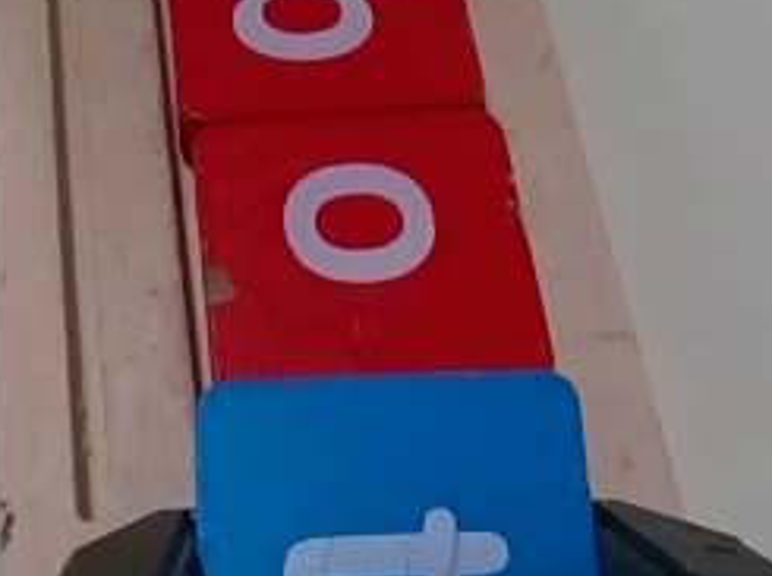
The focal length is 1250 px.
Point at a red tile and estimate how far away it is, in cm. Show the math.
Location: (363, 243)
Edge pixels: (207, 254), (525, 237)
Size in the image = sqrt((525 - 207)^2 + (254 - 237)^2) = 318 px
Real size ≈ 2.8 cm
Depth = focal length * real size / size in the image = 1250 * 2.8 / 318 = 11.0 cm
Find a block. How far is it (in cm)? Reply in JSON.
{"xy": [398, 542], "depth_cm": 8.9}
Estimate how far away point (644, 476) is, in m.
0.108
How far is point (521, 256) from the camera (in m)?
0.107
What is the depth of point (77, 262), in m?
0.114
